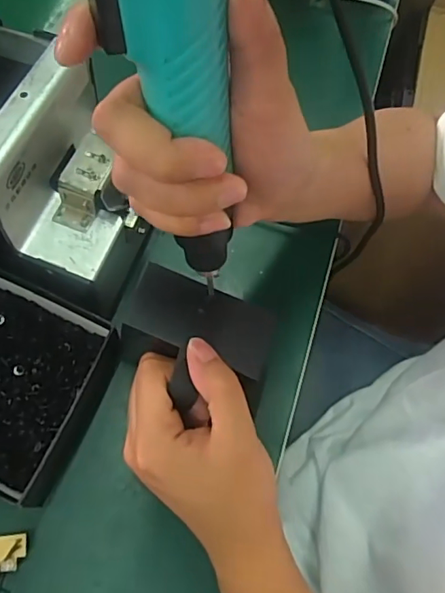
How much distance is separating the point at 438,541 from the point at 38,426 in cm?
23.8

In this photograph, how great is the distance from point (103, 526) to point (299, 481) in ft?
0.720

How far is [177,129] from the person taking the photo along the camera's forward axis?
17.7cm

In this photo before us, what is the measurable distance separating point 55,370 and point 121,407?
5.2 centimetres

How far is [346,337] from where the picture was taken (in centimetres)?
59.5

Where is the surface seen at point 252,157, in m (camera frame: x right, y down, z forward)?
(0.011, -0.058, 0.200)

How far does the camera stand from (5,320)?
0.354 meters

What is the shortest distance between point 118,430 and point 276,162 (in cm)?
22.4

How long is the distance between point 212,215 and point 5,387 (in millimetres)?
216

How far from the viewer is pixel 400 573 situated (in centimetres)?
35.1

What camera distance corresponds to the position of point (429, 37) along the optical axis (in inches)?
28.58

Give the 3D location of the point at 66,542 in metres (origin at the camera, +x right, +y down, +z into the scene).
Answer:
(-0.099, 0.143, 0.326)

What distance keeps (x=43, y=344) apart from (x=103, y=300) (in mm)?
54

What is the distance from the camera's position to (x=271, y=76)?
17.2 centimetres

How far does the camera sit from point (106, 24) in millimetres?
145

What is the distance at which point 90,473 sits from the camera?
0.339 meters

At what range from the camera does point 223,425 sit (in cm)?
26.6

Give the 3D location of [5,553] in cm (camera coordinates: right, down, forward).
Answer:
(-12.9, 14.3, 30.7)
